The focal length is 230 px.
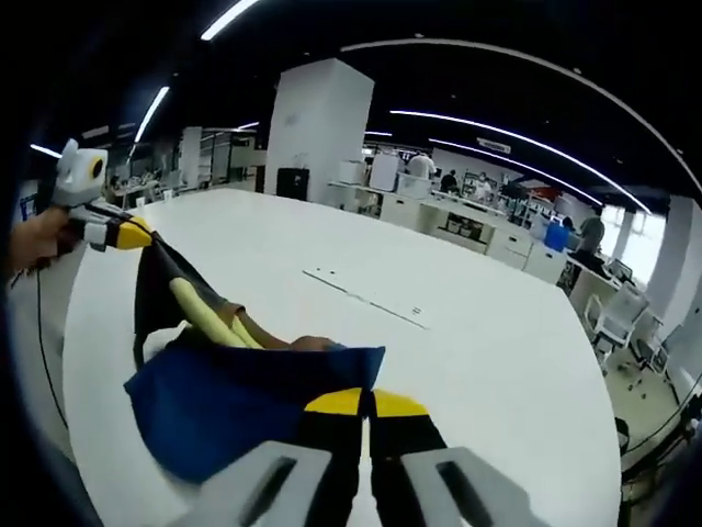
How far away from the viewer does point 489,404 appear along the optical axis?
24.5 cm

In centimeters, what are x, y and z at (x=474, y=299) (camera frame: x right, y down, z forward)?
(26.7, 4.3, 50.3)

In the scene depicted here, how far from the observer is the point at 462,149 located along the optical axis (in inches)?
197.26

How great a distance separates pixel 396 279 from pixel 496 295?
0.278 meters

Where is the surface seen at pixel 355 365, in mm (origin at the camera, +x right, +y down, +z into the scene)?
(-4, 50, 131)

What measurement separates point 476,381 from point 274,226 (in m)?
0.757

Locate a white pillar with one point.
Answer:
(313,126)

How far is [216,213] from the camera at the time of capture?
869 millimetres

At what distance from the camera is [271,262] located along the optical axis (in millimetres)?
513

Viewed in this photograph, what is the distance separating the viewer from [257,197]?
1.294 meters

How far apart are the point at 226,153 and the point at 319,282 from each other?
6466 millimetres

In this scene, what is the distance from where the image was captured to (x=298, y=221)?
0.857 meters

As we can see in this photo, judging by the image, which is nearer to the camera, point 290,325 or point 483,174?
point 290,325

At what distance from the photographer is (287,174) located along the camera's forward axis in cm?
250.7

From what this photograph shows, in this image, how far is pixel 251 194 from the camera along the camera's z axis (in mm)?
1340

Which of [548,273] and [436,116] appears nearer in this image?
[548,273]

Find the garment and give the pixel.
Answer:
[230,406]

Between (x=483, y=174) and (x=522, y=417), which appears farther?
(x=483, y=174)

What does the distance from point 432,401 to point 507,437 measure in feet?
0.384
